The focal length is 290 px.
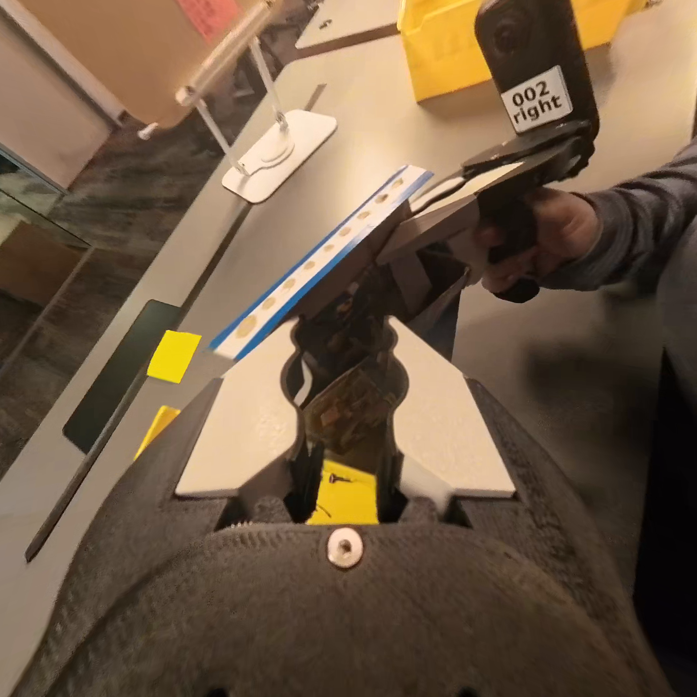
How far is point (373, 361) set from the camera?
0.182m

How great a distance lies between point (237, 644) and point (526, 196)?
248 millimetres

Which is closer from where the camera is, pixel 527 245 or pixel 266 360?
pixel 266 360

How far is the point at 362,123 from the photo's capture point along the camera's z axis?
525 mm

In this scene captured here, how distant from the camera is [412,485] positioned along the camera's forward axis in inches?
2.79

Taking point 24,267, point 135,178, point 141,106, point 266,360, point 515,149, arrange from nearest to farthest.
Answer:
point 266,360 → point 515,149 → point 141,106 → point 24,267 → point 135,178

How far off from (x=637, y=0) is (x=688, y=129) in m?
0.195

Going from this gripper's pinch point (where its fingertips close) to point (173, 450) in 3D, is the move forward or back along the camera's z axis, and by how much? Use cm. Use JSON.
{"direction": "back", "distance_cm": 8.1}

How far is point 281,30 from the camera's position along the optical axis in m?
2.533

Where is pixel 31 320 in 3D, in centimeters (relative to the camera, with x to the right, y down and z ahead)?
(-231.5, -20.8, 213.5)

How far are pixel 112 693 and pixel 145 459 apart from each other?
41mm

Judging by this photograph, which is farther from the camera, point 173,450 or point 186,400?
point 186,400

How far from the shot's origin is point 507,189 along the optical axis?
167mm

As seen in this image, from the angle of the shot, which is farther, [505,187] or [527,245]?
[527,245]

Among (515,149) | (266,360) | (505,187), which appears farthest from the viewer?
(515,149)

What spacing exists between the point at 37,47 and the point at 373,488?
15.068 ft

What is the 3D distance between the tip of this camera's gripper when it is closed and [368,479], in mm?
141

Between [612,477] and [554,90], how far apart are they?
279mm

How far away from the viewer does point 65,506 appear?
0.402 m

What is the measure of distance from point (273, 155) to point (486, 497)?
67.1 centimetres

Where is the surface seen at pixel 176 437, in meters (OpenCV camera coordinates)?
(-0.043, 0.022, 0.074)

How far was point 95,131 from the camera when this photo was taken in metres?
3.050

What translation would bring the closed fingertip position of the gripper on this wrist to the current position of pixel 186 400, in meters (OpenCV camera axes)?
(-0.226, 0.087, 0.256)

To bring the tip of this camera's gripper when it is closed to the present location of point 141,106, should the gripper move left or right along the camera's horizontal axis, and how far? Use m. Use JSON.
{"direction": "left", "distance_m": 0.279}

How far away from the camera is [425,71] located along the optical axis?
451 millimetres

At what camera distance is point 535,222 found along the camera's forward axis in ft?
0.636

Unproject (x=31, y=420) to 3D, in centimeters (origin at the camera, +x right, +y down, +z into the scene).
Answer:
(-178.9, 40.5, 165.1)
